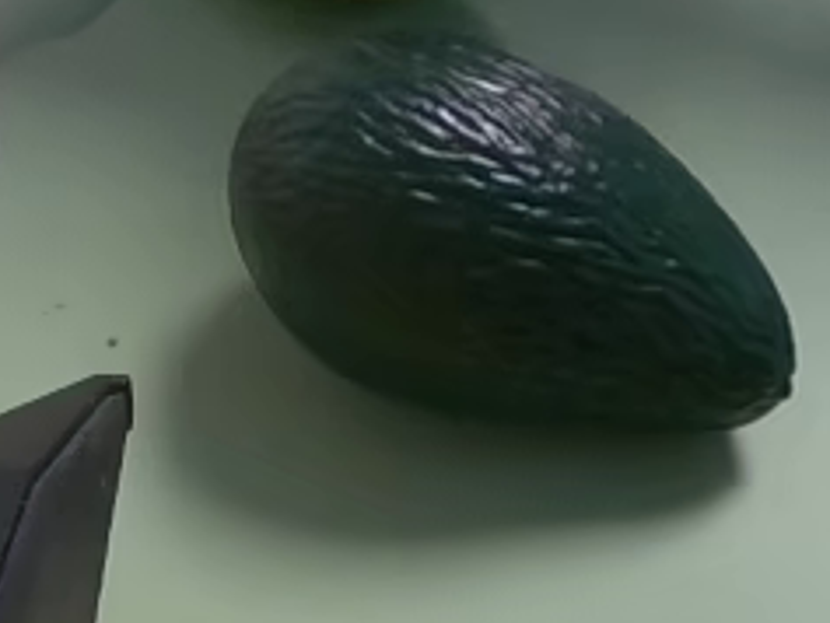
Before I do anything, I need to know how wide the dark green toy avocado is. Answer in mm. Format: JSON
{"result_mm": 57}
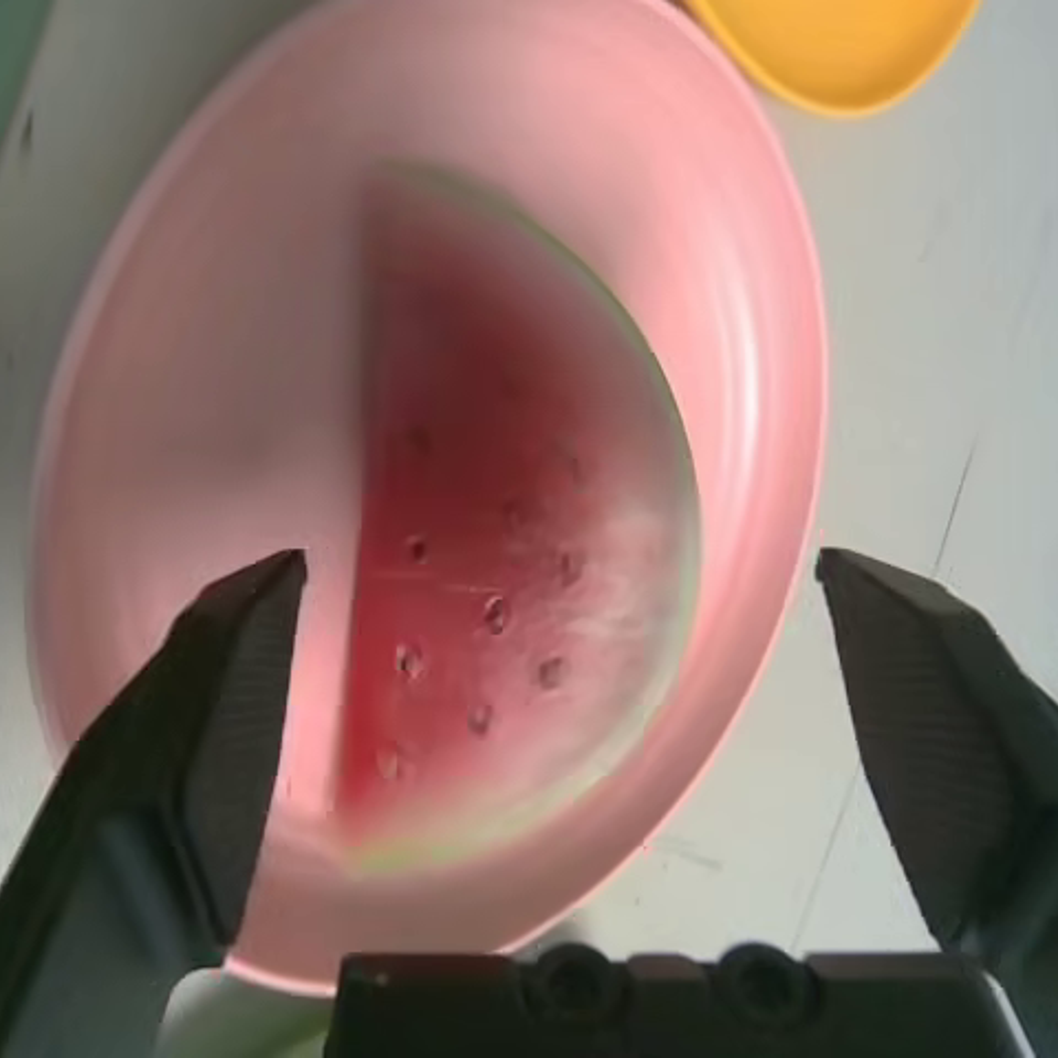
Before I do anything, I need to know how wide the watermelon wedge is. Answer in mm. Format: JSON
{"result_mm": 70}
